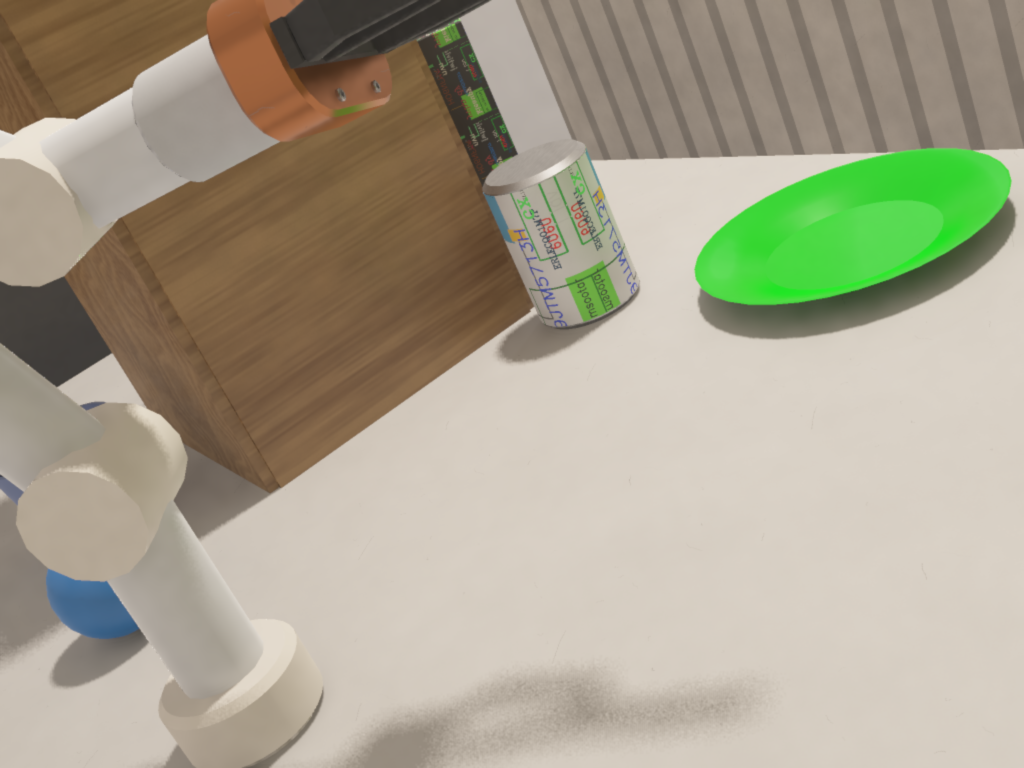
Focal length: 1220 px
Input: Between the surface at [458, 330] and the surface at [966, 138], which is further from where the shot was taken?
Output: The surface at [966, 138]
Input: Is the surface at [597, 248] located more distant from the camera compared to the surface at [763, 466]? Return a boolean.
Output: True
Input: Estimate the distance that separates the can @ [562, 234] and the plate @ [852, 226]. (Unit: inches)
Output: 7.3 inches
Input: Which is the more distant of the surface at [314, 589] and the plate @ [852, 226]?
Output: The plate @ [852, 226]
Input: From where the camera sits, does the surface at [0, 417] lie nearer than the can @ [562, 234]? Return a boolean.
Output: True
